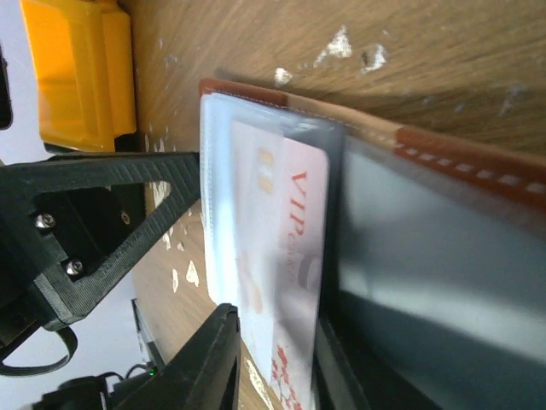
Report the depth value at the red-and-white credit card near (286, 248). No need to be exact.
Around 9 cm.
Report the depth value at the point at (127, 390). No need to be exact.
Around 43 cm.
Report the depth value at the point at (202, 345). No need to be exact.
Around 7 cm.
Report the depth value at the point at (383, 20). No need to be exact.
Around 6 cm.
